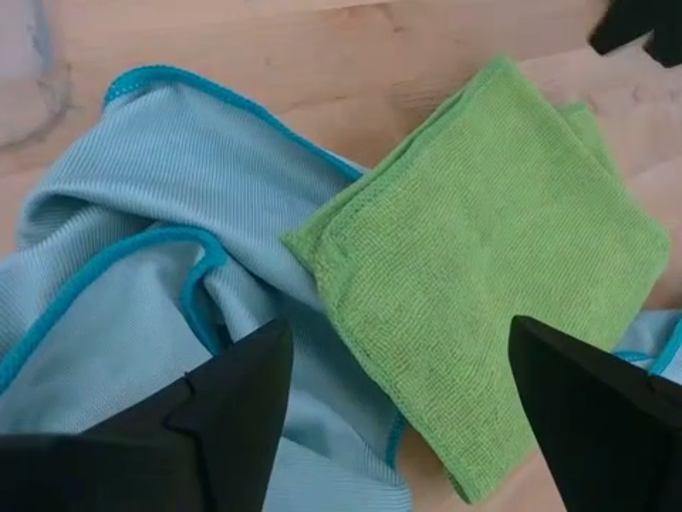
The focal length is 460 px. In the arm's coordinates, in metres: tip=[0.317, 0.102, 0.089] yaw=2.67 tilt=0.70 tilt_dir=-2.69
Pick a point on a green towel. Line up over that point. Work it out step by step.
Green towel: pixel (500, 270)
Spot straight below the gripper: (285, 345)
Error right in the picture ~ 0.095 m
Error up in the picture ~ 0.034 m
Picture right, in the arm's axes = (cos(yaw), sin(yaw)) = (cos(2.67), sin(2.67)) = (-0.891, 0.454)
Picture up, in the arm's axes = (-sin(yaw), cos(yaw)) = (-0.454, -0.891)
Move = error right * picture right + error up * picture up = 0.095 * (-0.891, 0.454) + 0.034 * (-0.454, -0.891) = (-0.100, 0.013) m
Goal = tip + move = (0.317, 0.102) + (-0.100, 0.013) = (0.217, 0.115) m
Length of the move = sqrt((-0.100)**2 + 0.013**2) = 0.101 m
Lined up before moving (within 0.02 m)? 0.101 >= 0.02, so no
